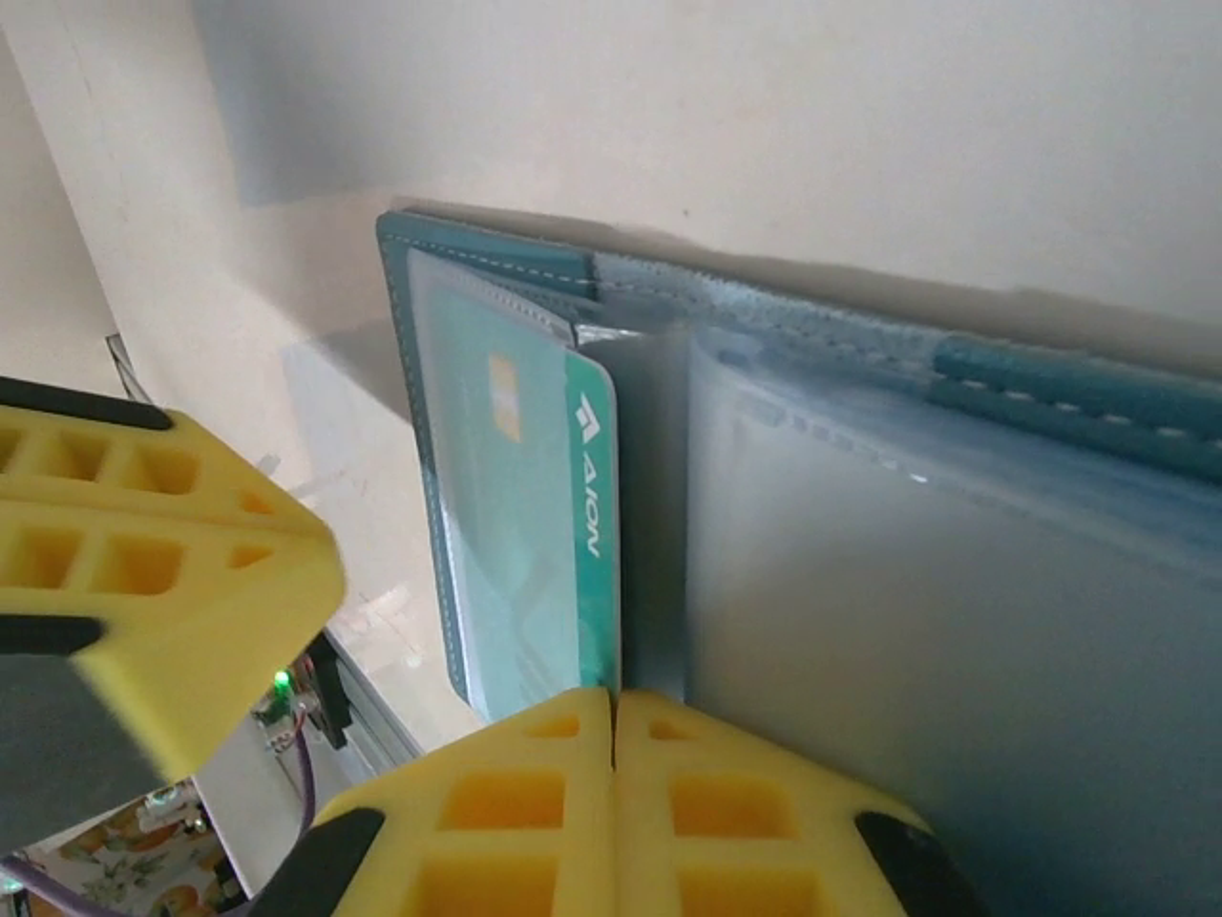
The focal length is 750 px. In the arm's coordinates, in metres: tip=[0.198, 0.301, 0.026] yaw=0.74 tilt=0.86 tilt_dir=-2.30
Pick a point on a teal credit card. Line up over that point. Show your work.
Teal credit card: pixel (524, 476)
Spot straight below the gripper: (665, 694)
Gap right in the image: about -0.028 m
Gap up in the image: about 0.021 m
Image right, in the arm's axes = (cos(yaw), sin(yaw)) = (cos(0.74), sin(0.74)) = (0.738, 0.674)
Image up, in the arm's axes = (-sin(yaw), cos(yaw)) = (-0.674, 0.738)
Move = gap right * image right + gap up * image up = -0.028 * (0.738, 0.674) + 0.021 * (-0.674, 0.738) = (-0.035, -0.003) m
Goal = tip + move = (0.198, 0.301) + (-0.035, -0.003) = (0.163, 0.298) m
Length of the move = sqrt((-0.035)^2 + (-0.003)^2) = 0.035 m
Lined up to begin with (within 0.02 m)? 0.035 >= 0.02, so no
